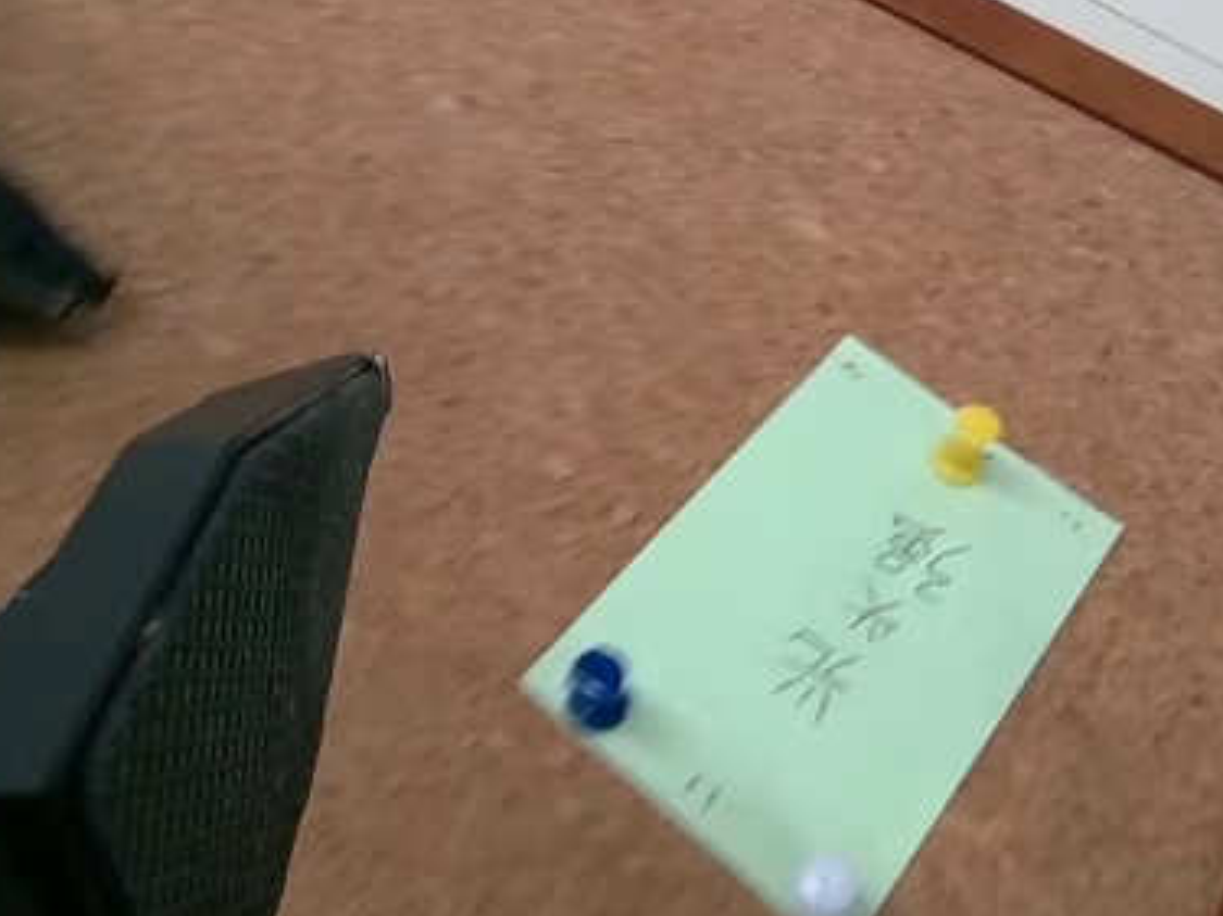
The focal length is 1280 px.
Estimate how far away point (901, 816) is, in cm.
15.8
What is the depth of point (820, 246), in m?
0.216
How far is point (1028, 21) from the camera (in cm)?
26.2
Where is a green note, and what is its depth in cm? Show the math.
Position in the image: (826, 630)
Opposite edges: (669, 522), (982, 746)
Apparent size = √((982 − 669)² + (746 − 522)²) = 385 px
Real size ≈ 5.0 cm
Depth = focal length × real size / apparent size = 1280 × 5.0 / 385 = 16.6 cm
